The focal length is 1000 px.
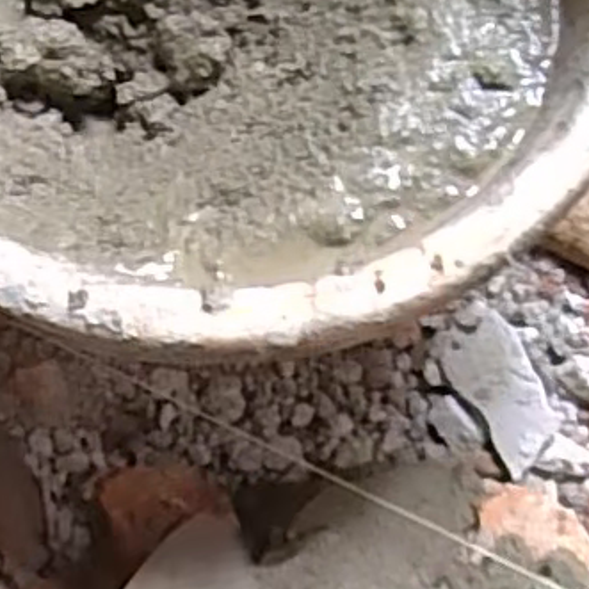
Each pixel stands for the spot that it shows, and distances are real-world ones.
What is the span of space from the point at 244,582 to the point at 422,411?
0.11 m

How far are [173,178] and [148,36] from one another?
71mm

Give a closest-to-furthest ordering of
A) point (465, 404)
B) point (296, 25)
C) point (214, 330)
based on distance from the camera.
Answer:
point (214, 330) < point (296, 25) < point (465, 404)

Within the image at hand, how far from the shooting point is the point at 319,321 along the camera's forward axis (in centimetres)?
24.4

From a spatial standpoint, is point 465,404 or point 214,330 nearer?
point 214,330

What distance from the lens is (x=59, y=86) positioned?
38.9 centimetres

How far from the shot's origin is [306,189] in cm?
30.5

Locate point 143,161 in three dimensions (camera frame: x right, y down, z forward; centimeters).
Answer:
(-5.9, -5.3, 39.2)

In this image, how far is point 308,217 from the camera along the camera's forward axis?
30.0 centimetres

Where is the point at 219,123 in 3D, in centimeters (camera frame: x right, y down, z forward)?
(-2.8, -6.4, 37.1)

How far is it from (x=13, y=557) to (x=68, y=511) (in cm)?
2.7

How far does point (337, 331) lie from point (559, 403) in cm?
19.6

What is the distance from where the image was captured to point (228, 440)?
423 mm

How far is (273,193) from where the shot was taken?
0.32 meters

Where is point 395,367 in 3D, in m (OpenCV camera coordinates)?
(0.044, 0.031, 0.429)

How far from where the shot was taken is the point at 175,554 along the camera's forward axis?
0.36 metres

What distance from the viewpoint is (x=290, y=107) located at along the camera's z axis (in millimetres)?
346

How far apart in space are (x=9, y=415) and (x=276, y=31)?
20.2 centimetres

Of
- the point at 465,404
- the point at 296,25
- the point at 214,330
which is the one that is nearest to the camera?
the point at 214,330

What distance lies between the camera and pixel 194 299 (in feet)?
0.81

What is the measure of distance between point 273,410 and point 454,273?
197 millimetres
